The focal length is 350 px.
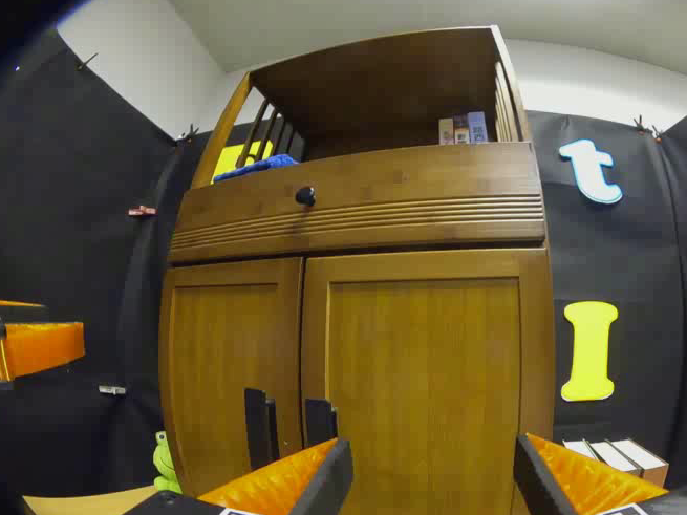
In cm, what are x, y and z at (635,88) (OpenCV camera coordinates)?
(130.9, -102.9, 97.6)

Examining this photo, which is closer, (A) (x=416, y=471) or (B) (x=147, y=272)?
(A) (x=416, y=471)

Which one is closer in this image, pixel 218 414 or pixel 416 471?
pixel 416 471

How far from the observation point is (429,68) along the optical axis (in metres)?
0.649

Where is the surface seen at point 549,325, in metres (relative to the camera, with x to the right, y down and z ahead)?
(0.204, 0.077, 0.284)

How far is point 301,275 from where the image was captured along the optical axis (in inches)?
16.33

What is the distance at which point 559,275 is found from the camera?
2.637 feet

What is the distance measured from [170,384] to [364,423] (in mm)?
332

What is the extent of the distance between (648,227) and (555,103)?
0.710m

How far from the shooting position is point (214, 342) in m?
0.438

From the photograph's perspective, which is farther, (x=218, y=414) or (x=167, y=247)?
(x=167, y=247)

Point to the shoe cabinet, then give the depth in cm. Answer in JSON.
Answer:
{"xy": [359, 364], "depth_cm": 35.2}

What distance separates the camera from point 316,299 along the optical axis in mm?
393

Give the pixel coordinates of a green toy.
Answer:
[164, 459]

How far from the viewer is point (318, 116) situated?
891mm

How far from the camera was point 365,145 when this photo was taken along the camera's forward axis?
3.061 feet

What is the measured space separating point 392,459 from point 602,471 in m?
0.295

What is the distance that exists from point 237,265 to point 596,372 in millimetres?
930

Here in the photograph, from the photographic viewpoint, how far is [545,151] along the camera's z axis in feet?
3.092
